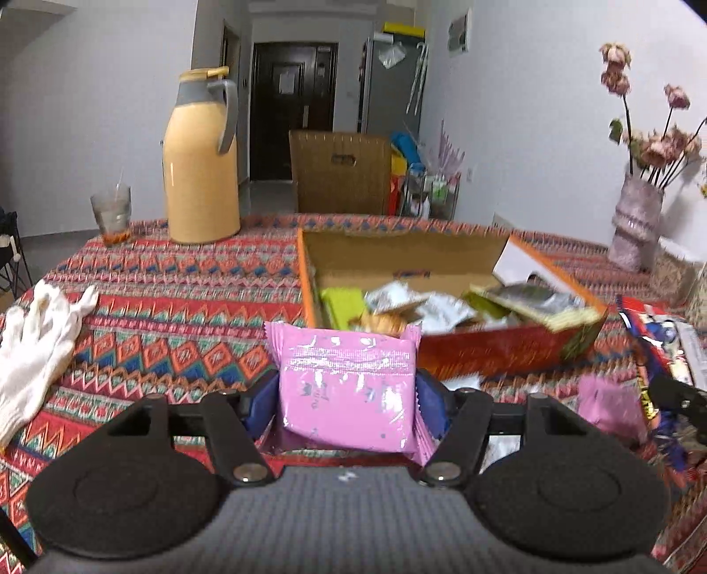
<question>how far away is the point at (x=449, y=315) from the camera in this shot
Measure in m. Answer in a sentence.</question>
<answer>Measured from the camera, the point at (x=449, y=315) is 0.356 metres away.</answer>
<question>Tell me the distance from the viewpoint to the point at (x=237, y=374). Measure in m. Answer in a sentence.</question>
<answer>Seen from the camera, the point at (x=237, y=374) lies at a depth of 0.280 metres.</answer>
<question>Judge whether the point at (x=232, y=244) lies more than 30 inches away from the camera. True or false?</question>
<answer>false</answer>
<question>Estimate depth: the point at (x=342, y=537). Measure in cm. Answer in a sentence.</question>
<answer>The camera is separated from the point at (x=342, y=537) by 4.2 centimetres.</answer>
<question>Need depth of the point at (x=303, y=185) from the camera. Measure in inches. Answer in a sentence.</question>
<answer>From the viewpoint of this photo, the point at (x=303, y=185) is 43.4 inches away.</answer>
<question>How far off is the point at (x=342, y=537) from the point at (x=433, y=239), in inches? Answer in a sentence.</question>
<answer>The distance of the point at (x=433, y=239) from the point at (x=342, y=537) is about 17.4 inches.</answer>
